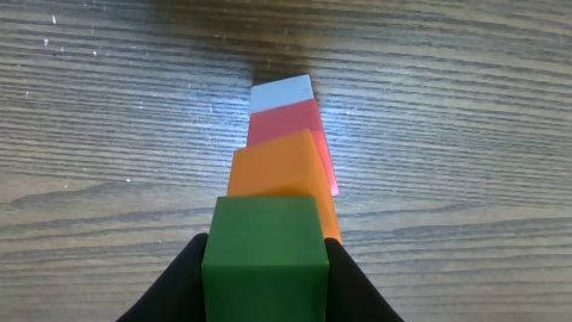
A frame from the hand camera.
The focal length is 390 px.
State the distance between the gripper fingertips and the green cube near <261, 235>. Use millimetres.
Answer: 15
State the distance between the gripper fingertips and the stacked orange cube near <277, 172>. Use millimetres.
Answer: 20
